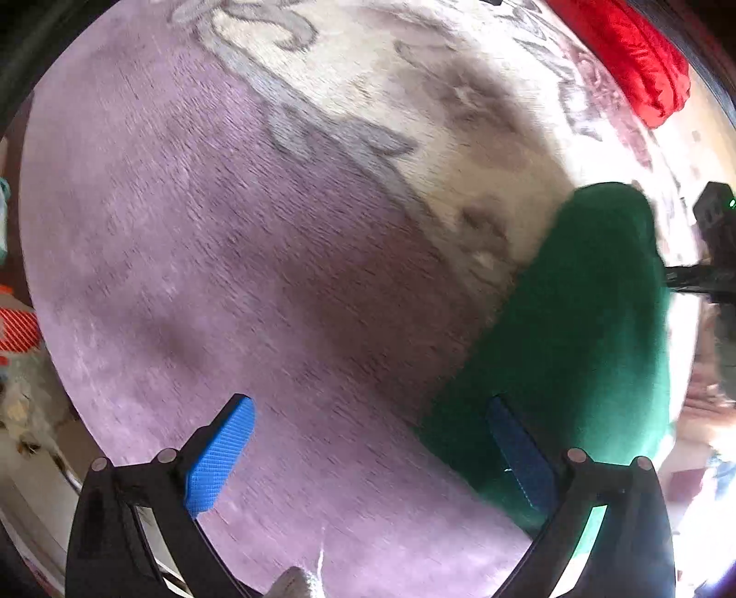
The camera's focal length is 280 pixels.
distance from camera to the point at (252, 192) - 0.147 metres
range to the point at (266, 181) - 0.147 metres
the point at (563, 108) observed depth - 0.191 metres
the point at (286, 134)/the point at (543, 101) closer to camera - the point at (286, 134)
